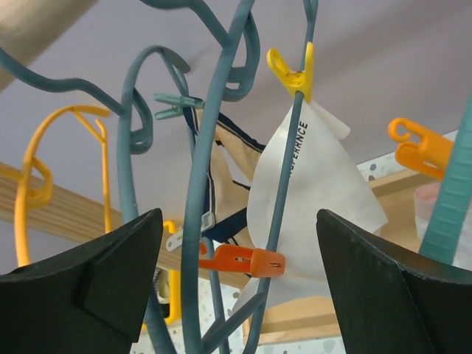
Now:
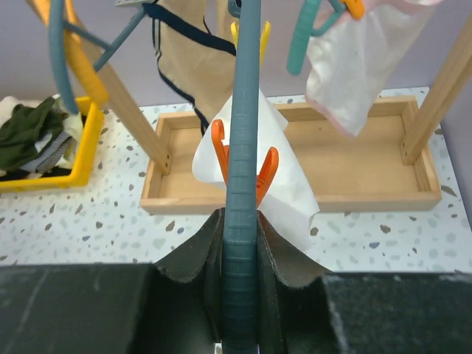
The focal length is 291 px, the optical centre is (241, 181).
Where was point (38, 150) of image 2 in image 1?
hidden
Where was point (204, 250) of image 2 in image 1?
on the gripper
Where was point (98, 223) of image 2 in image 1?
out of view
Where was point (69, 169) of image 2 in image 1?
[168, 305]
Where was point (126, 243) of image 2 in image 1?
out of view
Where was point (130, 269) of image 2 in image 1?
on the gripper
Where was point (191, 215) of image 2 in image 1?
[302, 341]
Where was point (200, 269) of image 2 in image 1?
on the gripper
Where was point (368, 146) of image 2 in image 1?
out of view
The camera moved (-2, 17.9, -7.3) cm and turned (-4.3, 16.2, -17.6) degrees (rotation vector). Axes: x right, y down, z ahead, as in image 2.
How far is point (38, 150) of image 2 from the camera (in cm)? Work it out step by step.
Match in image 1: hidden, so can't triangulate
Estimated depth ~ 66.8 cm
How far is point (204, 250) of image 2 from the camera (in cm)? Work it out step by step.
Match in image 1: it moves with the camera, so can't triangulate
Estimated depth ~ 9.1 cm
